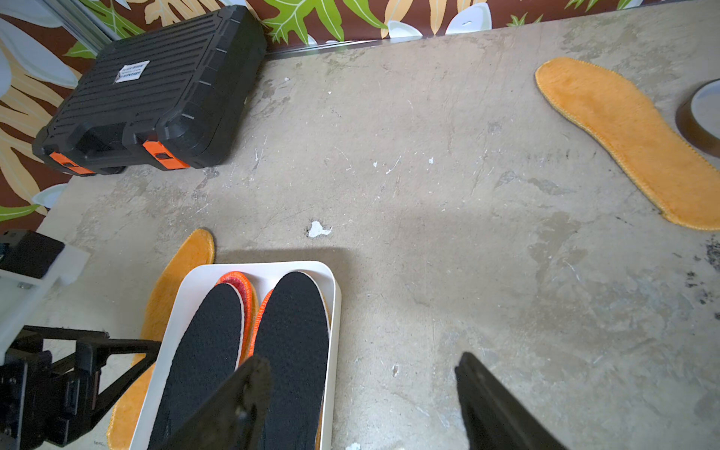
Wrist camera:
Input: Find the difference in distance from the camera, the spot at (x=127, y=311) versus the spot at (x=601, y=137). (in meters)
Output: 0.07
Input: Find the difference in distance from the camera, the spot at (x=368, y=69) versus the spot at (x=322, y=192). (in meters)
Output: 0.07
Input: Find the difference in distance from the camera, the spot at (x=542, y=46) versus the spot at (x=573, y=213). (in meters)
Output: 0.09
Input: is the camera less than 0.25 metres away from the spot at (x=105, y=269)
Output: no
Input: The spot at (x=105, y=269) from the spot at (x=368, y=69), distance (meters)?
Output: 0.50
